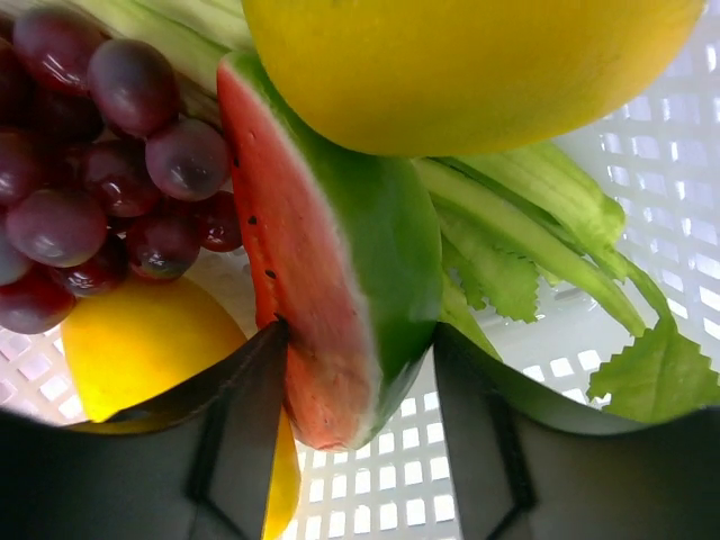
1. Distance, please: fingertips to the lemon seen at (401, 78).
About 9.6 cm
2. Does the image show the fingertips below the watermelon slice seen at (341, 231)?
Yep
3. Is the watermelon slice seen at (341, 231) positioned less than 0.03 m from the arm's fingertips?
Nope
